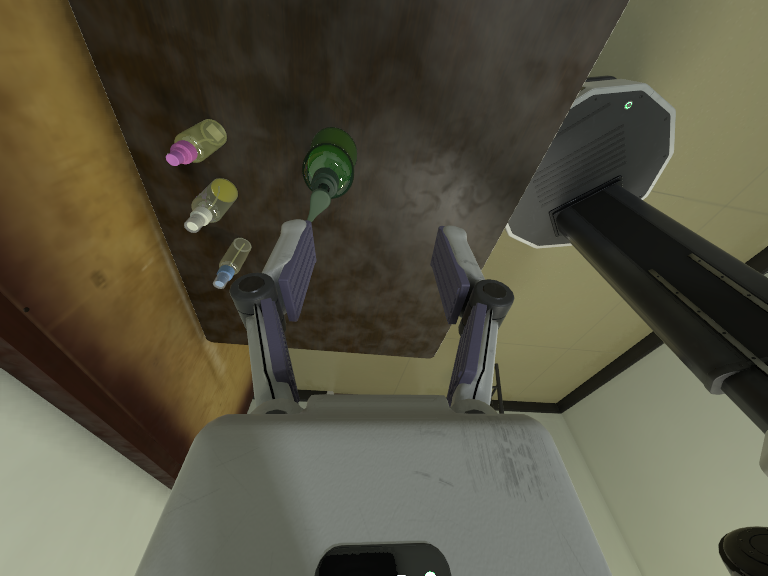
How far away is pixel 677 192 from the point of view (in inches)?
50.27

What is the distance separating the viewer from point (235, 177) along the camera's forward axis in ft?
1.395

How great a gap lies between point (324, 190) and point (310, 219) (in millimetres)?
40

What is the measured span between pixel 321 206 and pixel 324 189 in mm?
18

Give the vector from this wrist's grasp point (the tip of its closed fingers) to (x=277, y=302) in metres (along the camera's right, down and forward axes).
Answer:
(-0.035, 0.021, -0.032)

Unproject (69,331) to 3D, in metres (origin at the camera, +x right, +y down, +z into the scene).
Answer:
(-0.412, 0.057, 0.361)

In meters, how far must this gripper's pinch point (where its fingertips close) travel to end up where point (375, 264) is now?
0.417

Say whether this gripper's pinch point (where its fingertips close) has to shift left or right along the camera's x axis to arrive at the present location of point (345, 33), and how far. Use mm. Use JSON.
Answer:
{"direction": "left", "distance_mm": 40}

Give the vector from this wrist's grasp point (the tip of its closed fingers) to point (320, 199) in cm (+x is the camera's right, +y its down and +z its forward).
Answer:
(-6.2, -7.8, 15.5)

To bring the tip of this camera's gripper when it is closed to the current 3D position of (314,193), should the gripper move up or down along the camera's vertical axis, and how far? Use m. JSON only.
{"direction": "up", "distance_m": 0.082}

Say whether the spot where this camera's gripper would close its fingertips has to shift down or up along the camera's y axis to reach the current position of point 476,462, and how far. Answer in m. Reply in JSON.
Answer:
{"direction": "down", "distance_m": 0.047}

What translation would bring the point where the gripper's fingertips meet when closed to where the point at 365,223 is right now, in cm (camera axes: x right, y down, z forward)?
(-2.8, -9.8, 35.2)

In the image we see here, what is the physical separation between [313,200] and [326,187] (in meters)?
0.029

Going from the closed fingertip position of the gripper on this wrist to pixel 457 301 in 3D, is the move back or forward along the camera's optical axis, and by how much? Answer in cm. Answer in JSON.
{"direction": "back", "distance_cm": 2.4}

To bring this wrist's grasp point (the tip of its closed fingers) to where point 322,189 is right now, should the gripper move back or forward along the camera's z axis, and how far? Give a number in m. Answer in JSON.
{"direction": "forward", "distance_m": 0.151}

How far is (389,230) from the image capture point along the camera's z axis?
49.9cm

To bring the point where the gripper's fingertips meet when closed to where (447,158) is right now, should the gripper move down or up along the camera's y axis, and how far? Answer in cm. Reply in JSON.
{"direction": "up", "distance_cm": 18.0}

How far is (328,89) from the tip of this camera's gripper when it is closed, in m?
0.331

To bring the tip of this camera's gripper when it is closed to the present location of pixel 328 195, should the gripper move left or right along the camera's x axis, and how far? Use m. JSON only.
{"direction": "left", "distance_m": 0.053}

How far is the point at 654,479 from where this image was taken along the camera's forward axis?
1915mm
